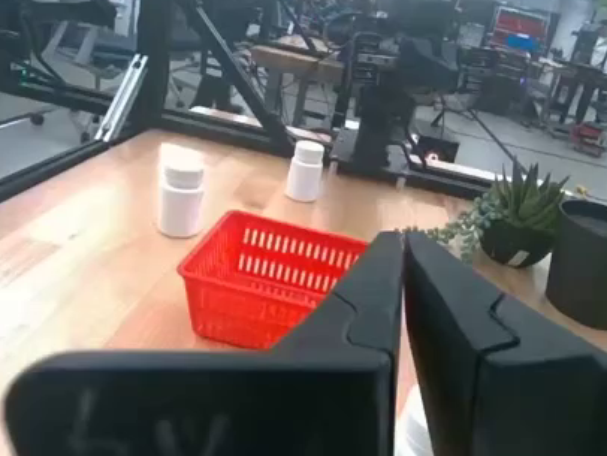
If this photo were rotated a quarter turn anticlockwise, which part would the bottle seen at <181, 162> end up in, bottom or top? Bottom
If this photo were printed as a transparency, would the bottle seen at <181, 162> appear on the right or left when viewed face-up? Left
